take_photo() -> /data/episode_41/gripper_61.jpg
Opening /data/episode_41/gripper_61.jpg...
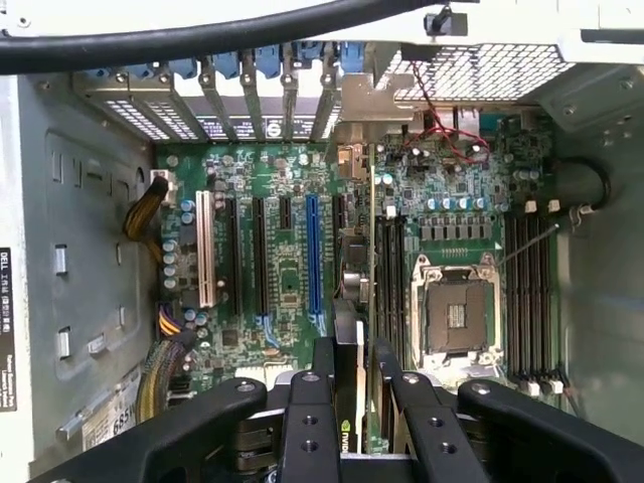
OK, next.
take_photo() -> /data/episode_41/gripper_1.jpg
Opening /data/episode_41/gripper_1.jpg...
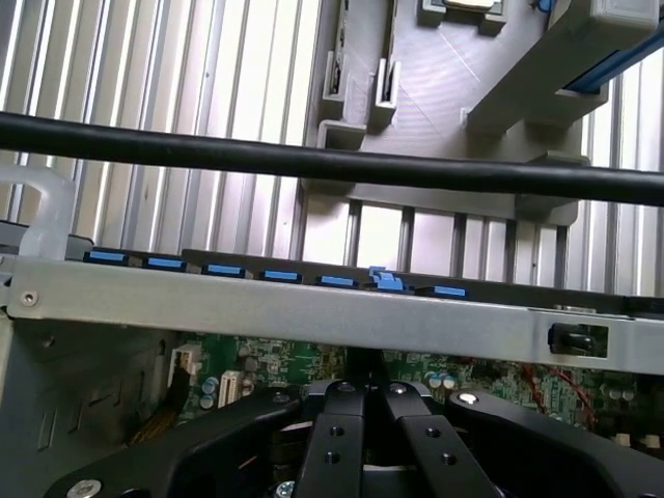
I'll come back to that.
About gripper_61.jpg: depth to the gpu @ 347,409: 143 mm.
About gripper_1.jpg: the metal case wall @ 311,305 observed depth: 121 mm.
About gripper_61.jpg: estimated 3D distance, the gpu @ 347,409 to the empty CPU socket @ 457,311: 207 mm.
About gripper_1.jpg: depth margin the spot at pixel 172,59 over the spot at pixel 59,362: 156 mm.
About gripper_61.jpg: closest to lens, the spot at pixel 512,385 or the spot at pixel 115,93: The spot at pixel 115,93.
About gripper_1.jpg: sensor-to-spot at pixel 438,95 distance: 305 mm.
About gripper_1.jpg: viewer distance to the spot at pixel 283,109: 303 mm.
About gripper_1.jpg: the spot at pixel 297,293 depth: 121 mm.
